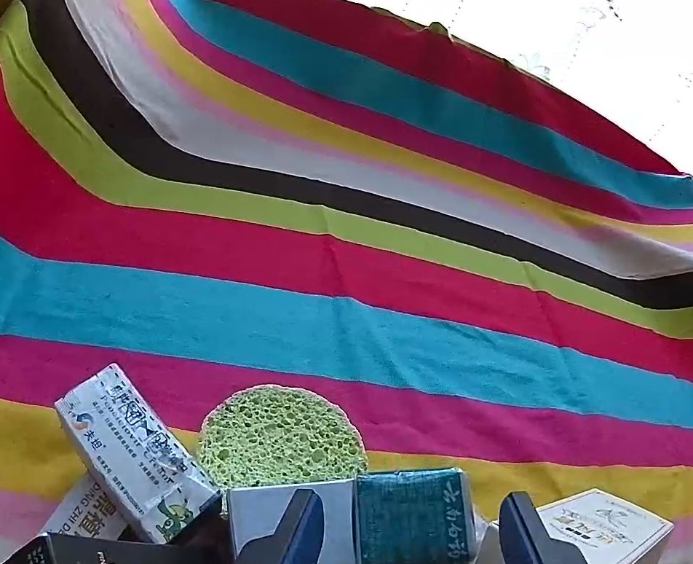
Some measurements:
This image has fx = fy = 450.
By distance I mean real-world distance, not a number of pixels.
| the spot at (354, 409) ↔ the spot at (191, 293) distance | 12 cm. |
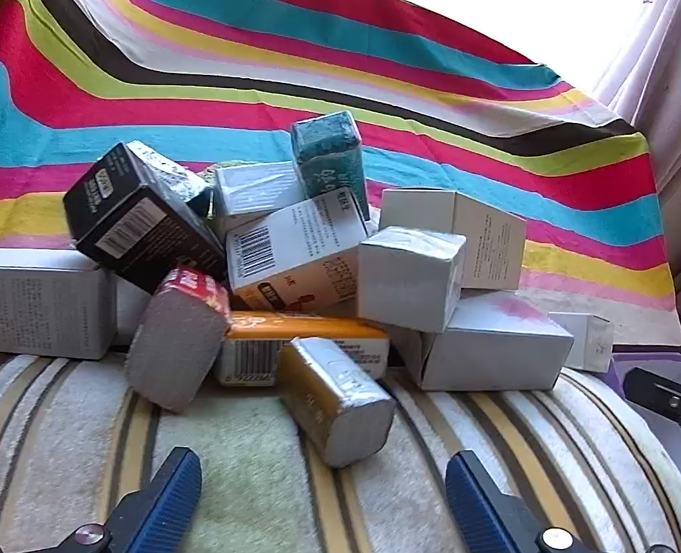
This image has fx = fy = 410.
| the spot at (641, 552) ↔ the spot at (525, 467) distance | 7 cm. |
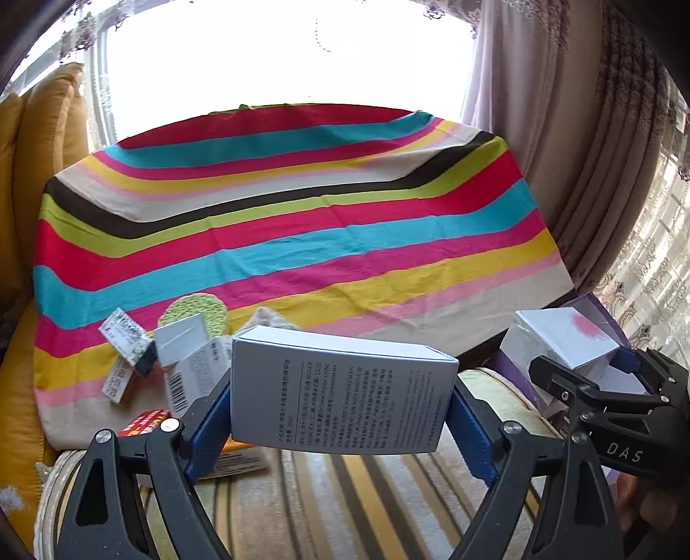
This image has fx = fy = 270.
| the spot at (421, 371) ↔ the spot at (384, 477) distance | 9 cm. |
